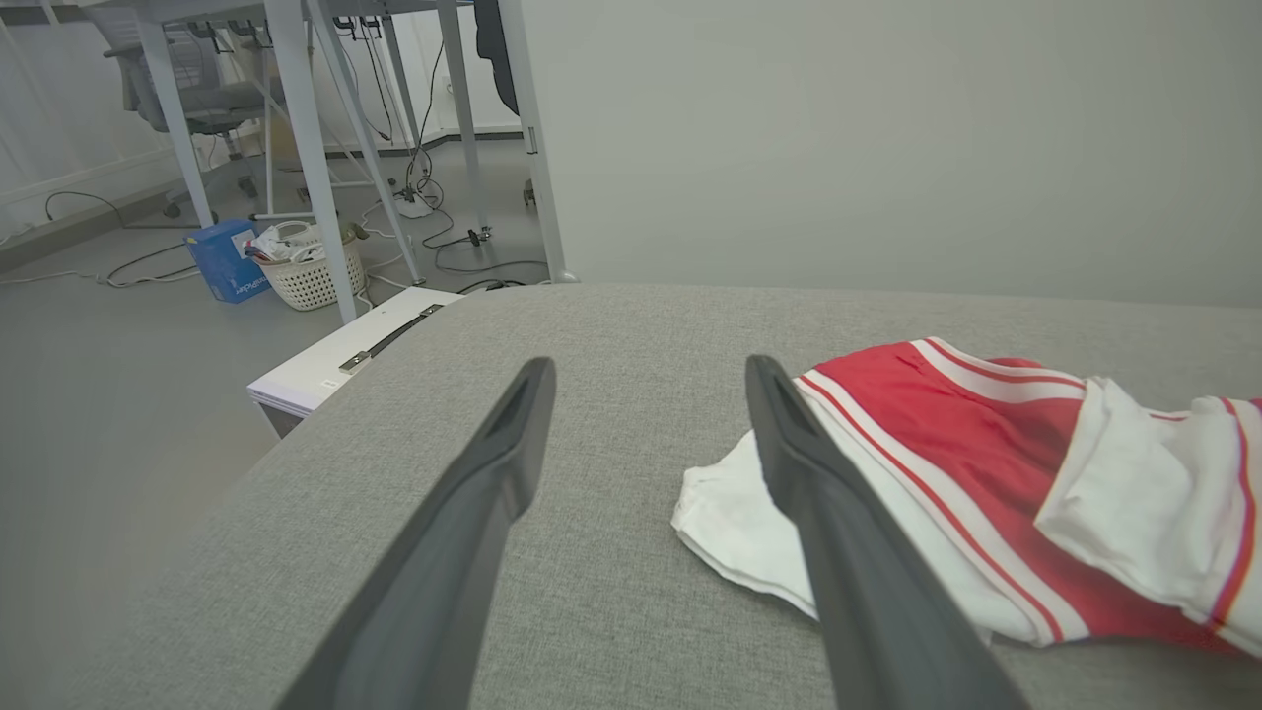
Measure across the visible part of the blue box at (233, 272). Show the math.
True size ≈ 21.4 cm
Edge pixels: (216, 224), (243, 300)
Size in the image = √((243 - 216)² + (300 - 224)²) = 81 px
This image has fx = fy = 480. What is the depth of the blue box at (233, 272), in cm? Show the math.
Depth = focal length × true size / size in the image = 480 × 21.4 / 81 = 126.8 cm
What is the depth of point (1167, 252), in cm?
49.8
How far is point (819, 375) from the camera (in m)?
0.28
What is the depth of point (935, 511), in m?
0.20
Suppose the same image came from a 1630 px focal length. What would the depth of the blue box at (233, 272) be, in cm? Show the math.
Depth = focal length × true size / size in the image = 1630 × 21.4 / 81 = 430.6 cm
